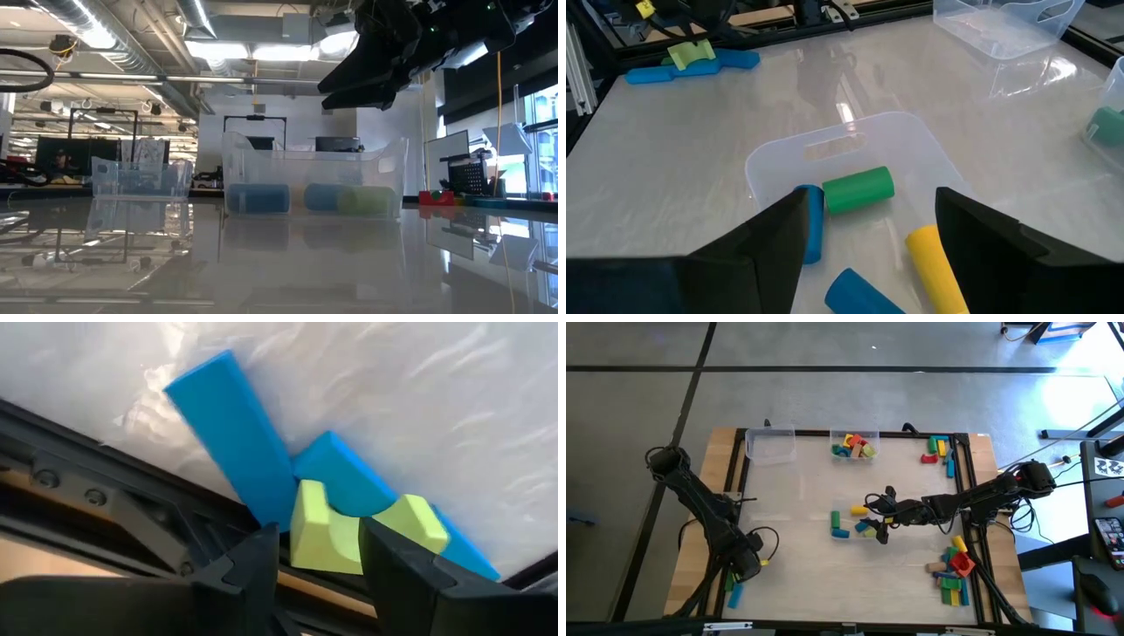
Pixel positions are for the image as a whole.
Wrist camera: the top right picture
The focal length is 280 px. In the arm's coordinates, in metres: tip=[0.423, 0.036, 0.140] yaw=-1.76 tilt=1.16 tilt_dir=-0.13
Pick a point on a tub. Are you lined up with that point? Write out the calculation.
Tub: pixel (854, 145)
Spot straight below the gripper: (881, 301)
Error right in the image ≈ -0.013 m
Error up in the image ≈ 0.115 m
Image right, in the arm's axes = (cos(yaw), sin(yaw)) = (cos(-1.76), sin(-1.76)) = (-0.188, -0.982)
Image up, in the arm's axes = (-sin(yaw), cos(yaw)) = (0.982, -0.188)
Move = error right × image right + error up × image up = -0.013 × (-0.188, -0.982) + 0.115 × (0.982, -0.188) = (0.115, -0.009) m
Goal = tip + move = (0.423, 0.036) + (0.115, -0.009) = (0.538, 0.027) m
Length of the move = √(0.115² + (-0.009)²) = 0.115 m
Lined up (within 0.02 m)? 0.115 ≥ 0.02, so no
